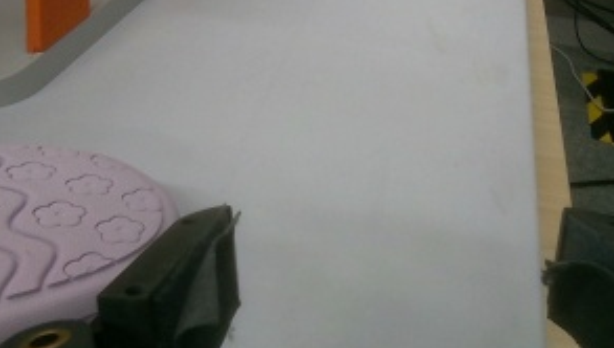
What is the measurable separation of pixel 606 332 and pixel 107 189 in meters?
0.125

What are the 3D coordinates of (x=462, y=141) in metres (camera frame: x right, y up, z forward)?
(0.066, 0.014, 0.188)

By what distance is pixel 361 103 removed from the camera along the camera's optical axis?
0.208m

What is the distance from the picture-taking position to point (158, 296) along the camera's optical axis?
2.62 inches

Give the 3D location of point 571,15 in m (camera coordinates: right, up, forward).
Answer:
(0.911, 0.547, 1.511)

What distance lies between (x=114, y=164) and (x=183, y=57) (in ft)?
0.363

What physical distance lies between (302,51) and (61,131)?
0.116 meters

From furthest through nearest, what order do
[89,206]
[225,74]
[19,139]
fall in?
1. [225,74]
2. [19,139]
3. [89,206]

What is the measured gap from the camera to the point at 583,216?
0.273 ft

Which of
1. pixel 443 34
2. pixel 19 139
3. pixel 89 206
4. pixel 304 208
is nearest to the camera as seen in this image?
pixel 89 206

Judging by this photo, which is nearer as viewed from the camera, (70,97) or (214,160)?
(214,160)

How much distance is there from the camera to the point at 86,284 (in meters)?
0.106

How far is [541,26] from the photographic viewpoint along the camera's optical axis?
0.266 m

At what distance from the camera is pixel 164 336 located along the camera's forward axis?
0.067m

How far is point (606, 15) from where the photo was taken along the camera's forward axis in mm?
1410

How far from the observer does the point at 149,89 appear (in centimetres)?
22.1

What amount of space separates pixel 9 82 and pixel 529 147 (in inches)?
8.82

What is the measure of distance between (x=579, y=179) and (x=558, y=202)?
3.434ft

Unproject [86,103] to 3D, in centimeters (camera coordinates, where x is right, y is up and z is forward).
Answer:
(-9.7, 3.1, 21.5)

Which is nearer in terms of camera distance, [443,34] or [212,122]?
[212,122]

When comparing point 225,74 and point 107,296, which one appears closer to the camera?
point 107,296

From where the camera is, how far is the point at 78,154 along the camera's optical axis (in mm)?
145

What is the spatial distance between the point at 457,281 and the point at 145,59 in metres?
0.185
